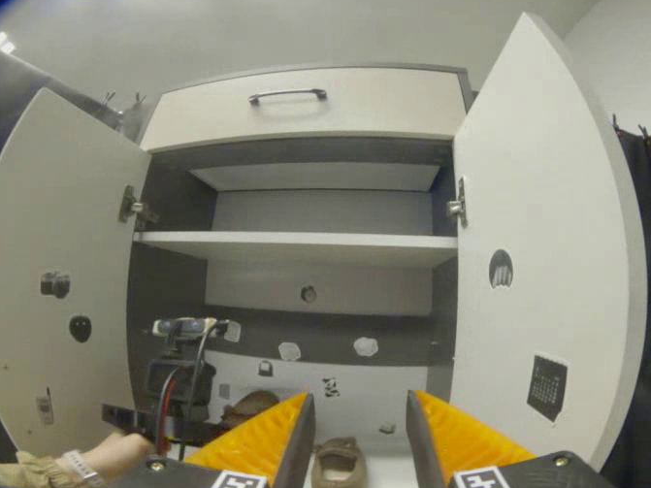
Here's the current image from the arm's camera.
(1) Compute the depth of the handle at <288, 93> in camera coordinates. [cm]
Solution: About 40.5 centimeters.
(2) Which object lies further away from the lens, pixel <244, 335> or pixel <463, 114>?
Solution: Pixel <244, 335>.
(3) Tell me: pixel <322, 113> or pixel <197, 66>, which is nearer the camera?
Solution: Should be pixel <322, 113>.
(4) What is the depth value of the higher shelf at <308, 246>, in cm?
Solution: That's 42.8 centimeters.
(5) If I drew a straight line from the higher shelf at <308, 246> to pixel <244, 335>, how long would it be, in cm?
Solution: It's about 33.5 centimeters.
(6) So how far away from us is pixel <532, 137> in this picture, in cm?
Solution: Around 16.5 centimeters.
